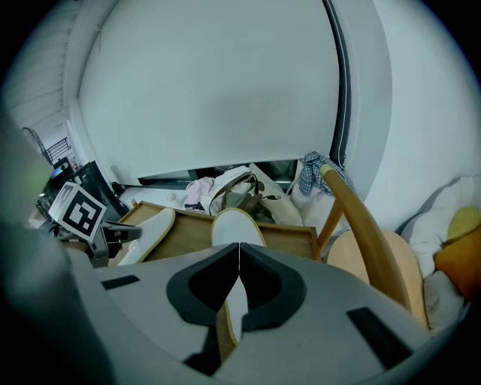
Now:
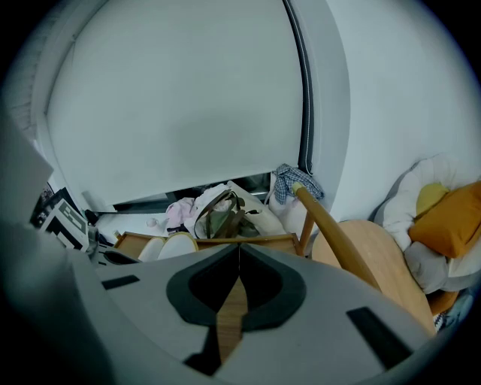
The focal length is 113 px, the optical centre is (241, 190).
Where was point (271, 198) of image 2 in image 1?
[294, 188]
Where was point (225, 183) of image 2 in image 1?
[247, 165]
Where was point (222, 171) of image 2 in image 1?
[247, 153]
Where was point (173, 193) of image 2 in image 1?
[195, 171]
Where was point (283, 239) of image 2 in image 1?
[300, 232]
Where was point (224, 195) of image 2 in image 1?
[243, 177]
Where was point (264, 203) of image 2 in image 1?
[286, 192]
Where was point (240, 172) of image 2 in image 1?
[265, 156]
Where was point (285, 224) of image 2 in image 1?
[306, 218]
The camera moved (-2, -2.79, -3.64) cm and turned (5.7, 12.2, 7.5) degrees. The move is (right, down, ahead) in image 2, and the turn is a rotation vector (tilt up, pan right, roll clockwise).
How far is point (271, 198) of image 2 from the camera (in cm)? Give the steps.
In image 1: (294, 188)
Lens distortion: small
Without the rotation = (294, 188) rotated by (-5.7, -12.2, -7.5) degrees = (267, 194)
Parallax in x = 267 - 271 = -4 px, too small to triangulate
Estimated depth ≈ 68.1 cm
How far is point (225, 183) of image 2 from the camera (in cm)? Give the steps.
In image 1: (247, 165)
Lens distortion: small
Without the rotation = (247, 165) rotated by (-5.7, -12.2, -7.5) degrees = (220, 177)
Parallax in y = 177 - 183 = -6 px, too small to triangulate
Estimated depth ≈ 69.8 cm
